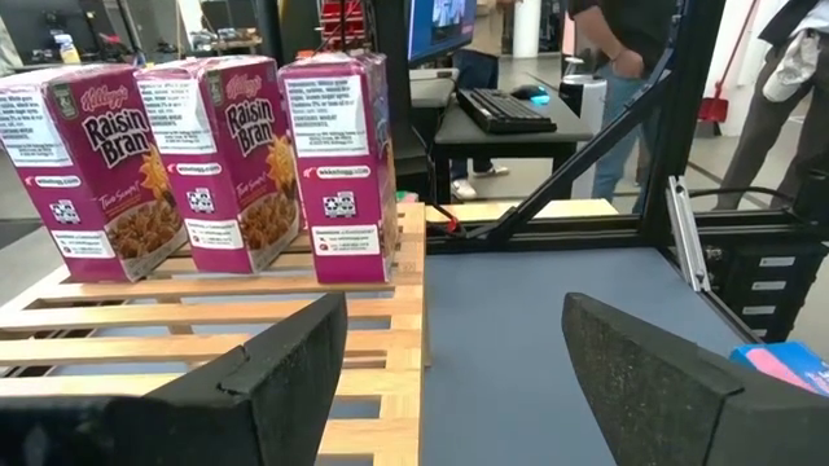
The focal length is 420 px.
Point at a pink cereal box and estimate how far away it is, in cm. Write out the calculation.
Pixel: (79, 144)
Edge pixels: (55, 68), (123, 280)
Size in the image = sqrt((123 - 55)^2 + (280 - 68)^2) = 223 px
Physical size: about 12.3 cm
Distance from the camera = focal length * physical size / size in the image = 420 * 12.3 / 223 = 23.2 cm
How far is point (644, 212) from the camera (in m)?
0.580
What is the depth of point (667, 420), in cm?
6.8
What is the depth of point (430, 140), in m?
0.971
